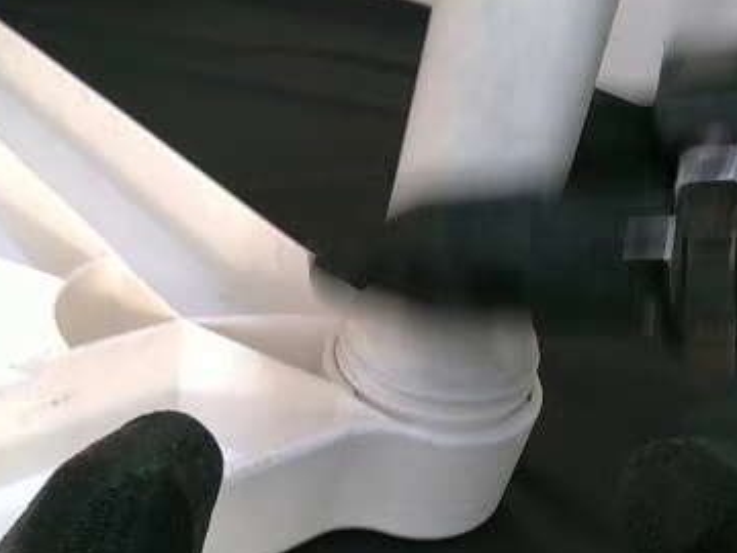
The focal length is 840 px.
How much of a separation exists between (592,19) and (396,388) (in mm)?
99

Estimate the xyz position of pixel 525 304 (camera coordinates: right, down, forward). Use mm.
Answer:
(32, 6, 169)

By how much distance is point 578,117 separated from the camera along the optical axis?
0.614 feet

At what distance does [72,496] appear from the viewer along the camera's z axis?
0.248 feet

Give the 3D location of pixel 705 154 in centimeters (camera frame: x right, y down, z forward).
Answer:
(6.0, -2.1, 15.0)

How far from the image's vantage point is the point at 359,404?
22.0 centimetres

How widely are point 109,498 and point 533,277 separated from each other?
0.348 ft

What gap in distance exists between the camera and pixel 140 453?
3.37 inches

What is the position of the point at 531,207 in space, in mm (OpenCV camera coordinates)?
(32, -13, 166)

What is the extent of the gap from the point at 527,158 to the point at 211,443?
11.2 centimetres

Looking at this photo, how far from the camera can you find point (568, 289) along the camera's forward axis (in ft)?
0.53

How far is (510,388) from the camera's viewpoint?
0.22 meters

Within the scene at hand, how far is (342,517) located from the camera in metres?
0.23

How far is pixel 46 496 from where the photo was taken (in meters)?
0.08

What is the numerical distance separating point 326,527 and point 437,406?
0.162ft

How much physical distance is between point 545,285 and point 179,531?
0.10 m

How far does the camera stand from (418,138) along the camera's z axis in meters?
0.20

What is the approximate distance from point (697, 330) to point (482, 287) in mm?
42
